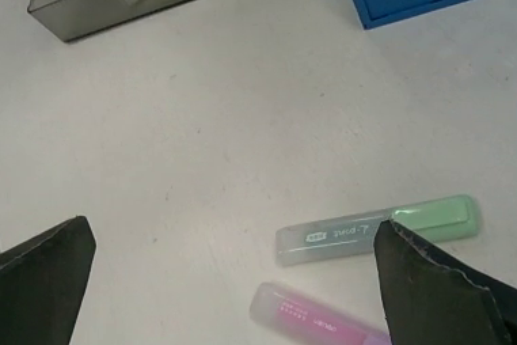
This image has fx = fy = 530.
Suppose the arm on whichever side of the frame is closer handles the green highlighter at pixel (449, 219). Is that the right-side arm?
=> yes
If a cover slid in from the right edge of the image, would the purple highlighter at pixel (284, 309) be hidden before or after the green highlighter at pixel (449, 219)?
=> after
